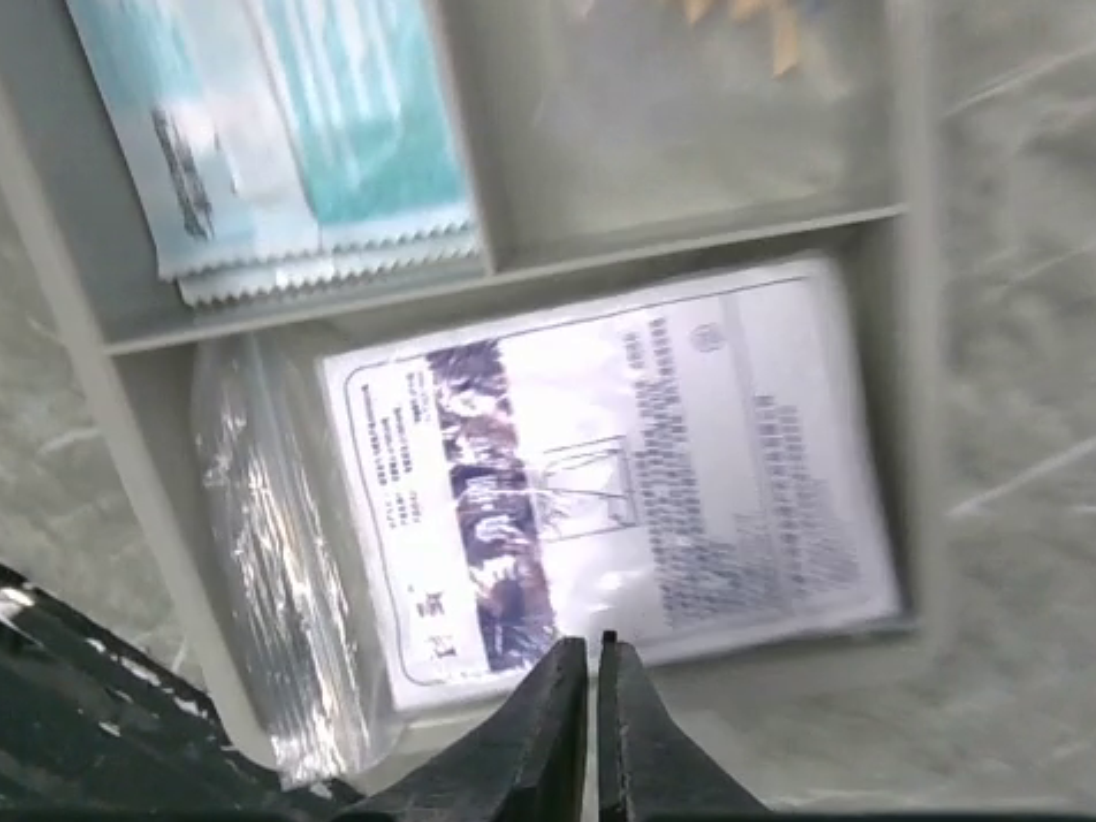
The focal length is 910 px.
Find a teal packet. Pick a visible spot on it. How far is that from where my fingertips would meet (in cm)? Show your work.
Where the fingertips would meet: pixel (593, 660), depth ≈ 14.9 cm
Teal packet: pixel (282, 125), depth ≈ 15.8 cm
Forward = object depth − fingertip depth = 15.8 − 14.9 = 0.9 cm
Right of the fingertips ≈ -5.5 cm
Down from the fingertips ≈ -9.3 cm
Straight-line distance = √(forward² + right² + down²) = √(0.9² + (-5.5)² + (-9.3)²) = 10.8 cm
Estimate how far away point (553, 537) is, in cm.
16.5
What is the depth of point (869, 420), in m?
0.172
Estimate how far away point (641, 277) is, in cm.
17.6
